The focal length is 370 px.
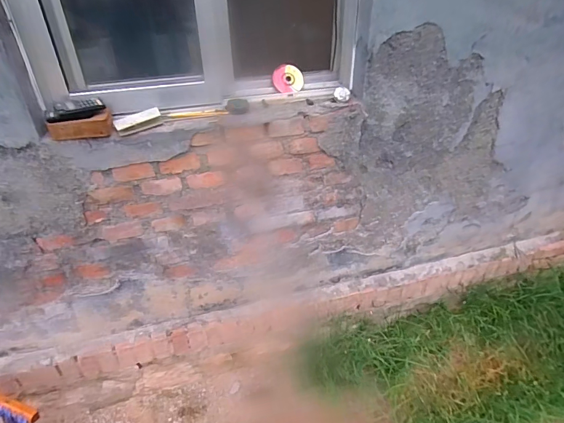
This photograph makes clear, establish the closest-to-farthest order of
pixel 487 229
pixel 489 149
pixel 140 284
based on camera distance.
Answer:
pixel 140 284 → pixel 489 149 → pixel 487 229

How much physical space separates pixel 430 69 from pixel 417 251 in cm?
71.1

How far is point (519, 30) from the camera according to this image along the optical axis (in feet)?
3.647

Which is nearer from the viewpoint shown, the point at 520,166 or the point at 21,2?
the point at 21,2

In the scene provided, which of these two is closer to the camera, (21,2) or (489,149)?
(21,2)

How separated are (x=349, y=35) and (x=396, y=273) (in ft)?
3.015

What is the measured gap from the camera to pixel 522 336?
143.3 cm

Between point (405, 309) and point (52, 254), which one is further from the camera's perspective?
point (405, 309)

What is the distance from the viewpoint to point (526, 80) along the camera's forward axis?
120.2 centimetres

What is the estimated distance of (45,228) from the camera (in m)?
1.005

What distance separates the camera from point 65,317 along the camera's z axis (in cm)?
116.6

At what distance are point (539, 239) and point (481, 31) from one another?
3.357ft

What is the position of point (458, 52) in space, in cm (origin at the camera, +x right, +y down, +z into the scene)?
(52.2, -47.1, 108.7)

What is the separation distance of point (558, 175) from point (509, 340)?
68.4 cm

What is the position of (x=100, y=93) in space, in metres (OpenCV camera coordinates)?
(-0.475, -0.308, 0.960)

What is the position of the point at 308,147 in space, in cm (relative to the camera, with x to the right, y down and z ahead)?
(8.2, -19.8, 113.0)

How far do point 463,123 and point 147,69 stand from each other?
1909 millimetres

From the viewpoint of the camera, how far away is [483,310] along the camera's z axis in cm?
149.9

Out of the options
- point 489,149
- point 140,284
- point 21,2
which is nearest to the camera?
point 21,2

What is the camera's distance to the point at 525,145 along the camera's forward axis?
133.1 centimetres

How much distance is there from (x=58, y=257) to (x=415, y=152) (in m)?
1.163

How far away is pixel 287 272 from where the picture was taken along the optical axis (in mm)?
1364

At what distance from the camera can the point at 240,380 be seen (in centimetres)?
141.9
